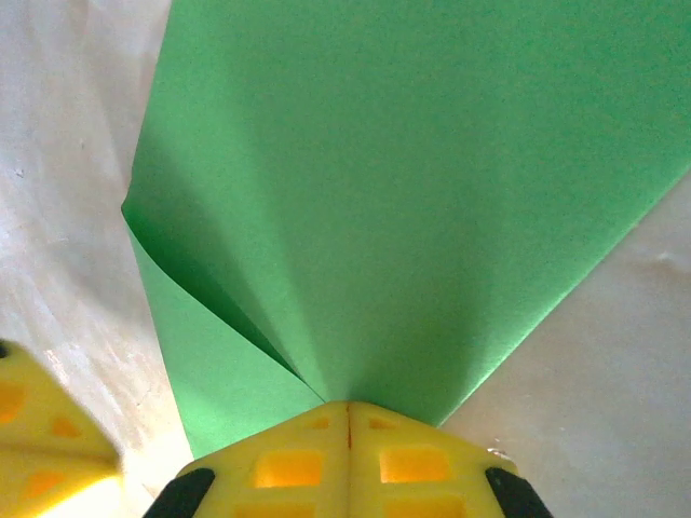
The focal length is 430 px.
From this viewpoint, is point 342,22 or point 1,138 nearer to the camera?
point 342,22

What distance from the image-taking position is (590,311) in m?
0.062

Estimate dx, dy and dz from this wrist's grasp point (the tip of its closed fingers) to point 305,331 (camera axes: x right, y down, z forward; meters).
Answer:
(-0.010, -0.020, 0.001)

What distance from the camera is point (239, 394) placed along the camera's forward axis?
114mm

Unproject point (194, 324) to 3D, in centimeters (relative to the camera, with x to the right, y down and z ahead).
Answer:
(-4.1, 1.7, 11.6)

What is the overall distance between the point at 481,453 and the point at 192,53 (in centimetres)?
9.7

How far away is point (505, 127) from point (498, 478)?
51mm

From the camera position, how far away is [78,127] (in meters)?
0.124

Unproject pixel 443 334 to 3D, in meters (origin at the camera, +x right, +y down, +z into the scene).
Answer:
(0.017, 0.013, 0.076)

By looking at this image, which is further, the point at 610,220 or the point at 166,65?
the point at 166,65

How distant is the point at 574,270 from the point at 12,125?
0.586 feet

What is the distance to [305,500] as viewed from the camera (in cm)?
5.7

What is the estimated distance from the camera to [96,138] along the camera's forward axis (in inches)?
4.73

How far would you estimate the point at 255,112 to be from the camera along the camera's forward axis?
0.087m

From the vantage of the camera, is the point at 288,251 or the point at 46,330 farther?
the point at 46,330

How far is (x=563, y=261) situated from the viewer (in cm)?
6.2

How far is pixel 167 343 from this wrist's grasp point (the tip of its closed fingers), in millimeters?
65

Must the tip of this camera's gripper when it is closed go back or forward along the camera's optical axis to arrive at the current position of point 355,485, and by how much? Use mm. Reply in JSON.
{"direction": "back", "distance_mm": 34}

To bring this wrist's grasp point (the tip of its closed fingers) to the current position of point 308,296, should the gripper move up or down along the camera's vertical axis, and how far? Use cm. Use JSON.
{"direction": "up", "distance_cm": 2.8}

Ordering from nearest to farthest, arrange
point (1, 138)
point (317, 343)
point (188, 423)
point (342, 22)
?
point (342, 22) < point (317, 343) < point (188, 423) < point (1, 138)

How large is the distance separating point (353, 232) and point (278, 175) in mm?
21

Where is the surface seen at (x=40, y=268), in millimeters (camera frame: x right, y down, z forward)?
(-119, 2, 164)

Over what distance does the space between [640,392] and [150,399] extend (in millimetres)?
138

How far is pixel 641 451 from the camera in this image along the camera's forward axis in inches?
2.48

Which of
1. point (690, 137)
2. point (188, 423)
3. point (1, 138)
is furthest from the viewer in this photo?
point (1, 138)

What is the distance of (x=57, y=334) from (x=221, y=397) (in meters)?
0.098

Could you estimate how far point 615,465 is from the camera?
0.066m
